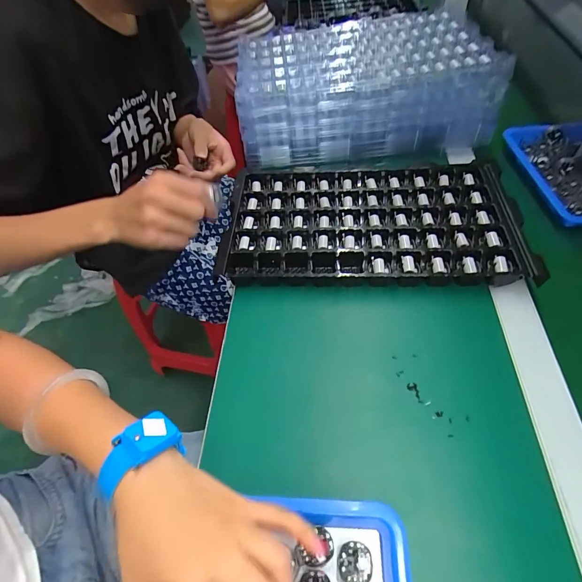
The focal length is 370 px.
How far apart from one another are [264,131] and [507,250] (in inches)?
13.85

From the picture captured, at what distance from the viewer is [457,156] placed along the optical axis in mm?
570

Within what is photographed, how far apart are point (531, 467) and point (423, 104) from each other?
0.461 m

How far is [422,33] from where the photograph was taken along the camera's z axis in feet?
1.857

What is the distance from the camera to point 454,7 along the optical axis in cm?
59.7

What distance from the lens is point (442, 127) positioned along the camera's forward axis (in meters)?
0.527

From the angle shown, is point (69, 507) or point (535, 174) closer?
point (69, 507)

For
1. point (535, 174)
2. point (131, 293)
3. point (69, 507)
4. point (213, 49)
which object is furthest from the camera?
point (213, 49)

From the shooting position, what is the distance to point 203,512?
0.233 meters

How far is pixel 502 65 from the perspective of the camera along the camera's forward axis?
18.66 inches

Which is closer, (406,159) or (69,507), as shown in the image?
(69,507)

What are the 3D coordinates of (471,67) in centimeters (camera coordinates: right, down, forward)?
(24.2, -29.8, 48.8)

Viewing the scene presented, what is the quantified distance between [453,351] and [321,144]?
343 mm

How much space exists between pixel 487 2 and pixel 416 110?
168.5 cm

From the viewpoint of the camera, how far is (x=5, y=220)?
1.323 feet

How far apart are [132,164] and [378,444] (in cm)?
57.1

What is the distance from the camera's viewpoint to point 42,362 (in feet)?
1.005

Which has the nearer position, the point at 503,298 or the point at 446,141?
the point at 503,298

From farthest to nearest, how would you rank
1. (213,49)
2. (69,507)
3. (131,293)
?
(213,49) > (131,293) > (69,507)

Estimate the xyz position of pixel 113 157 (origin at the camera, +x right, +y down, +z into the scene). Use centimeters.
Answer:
(-27.4, -20.6, 56.5)

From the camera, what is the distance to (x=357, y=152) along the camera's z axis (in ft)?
1.787

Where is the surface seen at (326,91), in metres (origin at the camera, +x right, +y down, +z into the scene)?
(0.048, -0.268, 0.491)

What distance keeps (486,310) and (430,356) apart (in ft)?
0.264
